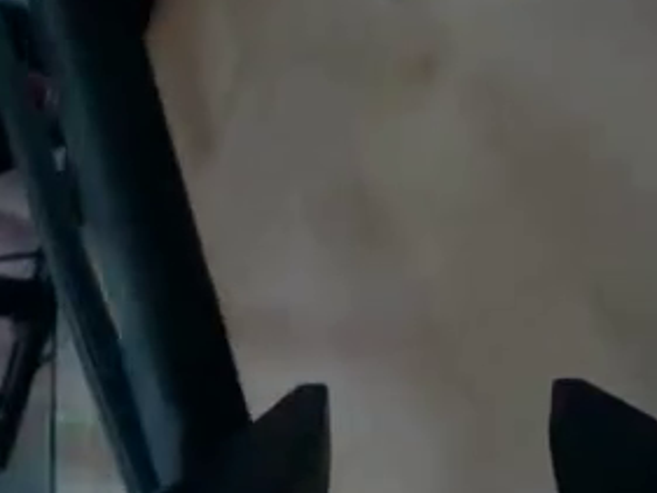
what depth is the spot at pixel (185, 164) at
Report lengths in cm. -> The camera is 45.0 centimetres from the spot at pixel (185, 164).
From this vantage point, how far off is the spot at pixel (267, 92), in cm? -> Depth: 34.8 centimetres.
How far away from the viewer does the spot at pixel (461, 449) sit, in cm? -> The camera is 18.7 centimetres from the spot at pixel (461, 449).
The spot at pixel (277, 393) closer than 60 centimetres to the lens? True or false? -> true
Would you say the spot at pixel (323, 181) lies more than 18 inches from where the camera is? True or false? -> false
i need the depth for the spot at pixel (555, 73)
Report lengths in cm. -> The camera is 18.0 centimetres from the spot at pixel (555, 73).
